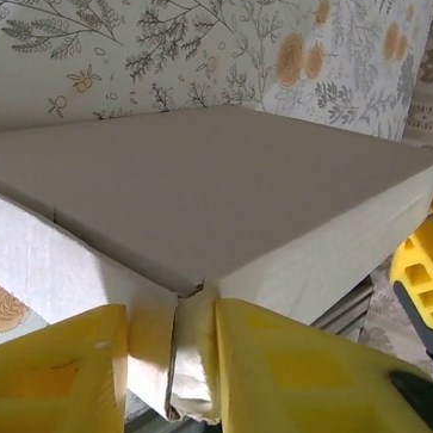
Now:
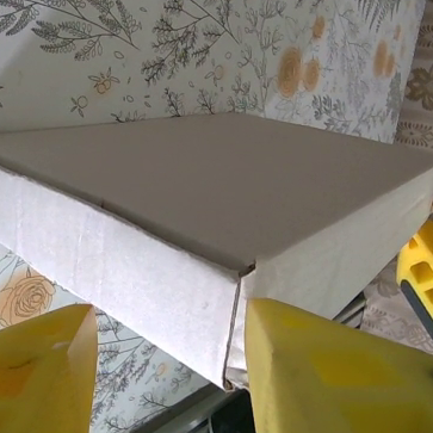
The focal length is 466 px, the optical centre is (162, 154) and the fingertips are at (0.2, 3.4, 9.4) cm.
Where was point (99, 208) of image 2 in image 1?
[46, 219]
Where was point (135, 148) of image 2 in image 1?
[111, 154]
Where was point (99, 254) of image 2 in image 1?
[47, 268]
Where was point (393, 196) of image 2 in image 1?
[381, 199]
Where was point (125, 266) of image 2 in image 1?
[70, 282]
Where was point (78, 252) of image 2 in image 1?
[28, 264]
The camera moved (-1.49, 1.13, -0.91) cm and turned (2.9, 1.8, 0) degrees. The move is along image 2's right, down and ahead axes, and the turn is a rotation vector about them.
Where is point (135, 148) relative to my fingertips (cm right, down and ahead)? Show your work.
Match in image 1: (111, 154)
Lens distortion: small
Corrected for the turn = (111, 154) rotated by (-2.9, -1.8, 0) degrees = (96, 178)
Shift in x = 96 - 135 = -39 px
Pixels from centre = 96 - 162 = -66 px
Depth = (focal length * move right - pixels from centre * move ahead) / shift = (466 * (-1.49) - (-66) * (-0.91)) / (-39) = (-694.34 - 60.06) / (-39) = -754.4 / (-39) = 19.3 cm
Right of the camera = (x - centre x) * depth / focal length = (135 - 162) * 19.3 / 466 = -1.1 cm
Down from the camera = (y - centre y) * depth / focal length = (148 - 154) * 19.3 / 466 = -0.2 cm
Offset = (right, down, depth) - fingertips = (-1.1, -0.2, 19.3) - (0.2, 3.4, 9.4) = (-1.3, -3.6, 9.9) cm
If I closed now, would that point be between the fingertips? no
